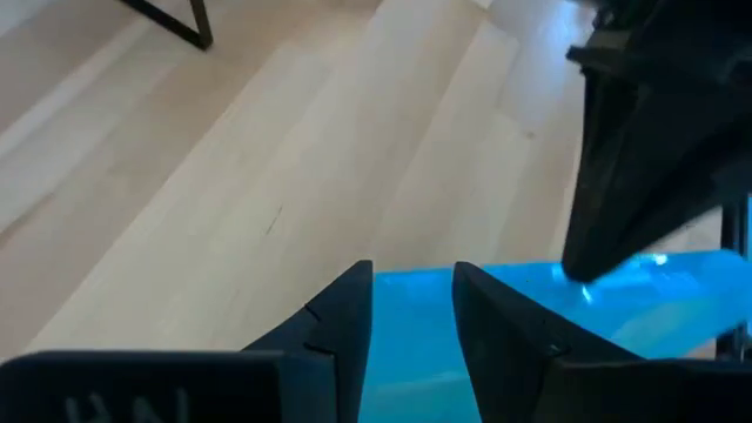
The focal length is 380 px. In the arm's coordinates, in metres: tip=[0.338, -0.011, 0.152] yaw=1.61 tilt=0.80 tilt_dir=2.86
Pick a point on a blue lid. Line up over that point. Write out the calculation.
Blue lid: pixel (544, 286)
Spot straight below the gripper: (396, 291)
Error right in the picture: about 0.054 m
Error up in the picture: about 0.005 m
Picture right, in the arm's axes = (cos(yaw), sin(yaw)) = (cos(1.61), sin(1.61)) = (-0.039, 0.999)
Picture up, in the arm's axes = (-sin(yaw), cos(yaw)) = (-0.999, -0.039)
Move = error right * picture right + error up * picture up = 0.054 * (-0.039, 0.999) + 0.005 * (-0.999, -0.039) = (-0.007, 0.054) m
Goal = tip + move = (0.338, -0.011) + (-0.007, 0.054) = (0.331, 0.043) m
Length of the move = sqrt((-0.007)^2 + 0.054^2) = 0.054 m
Lined up already (within 0.02 m)? 0.054 >= 0.02, so no
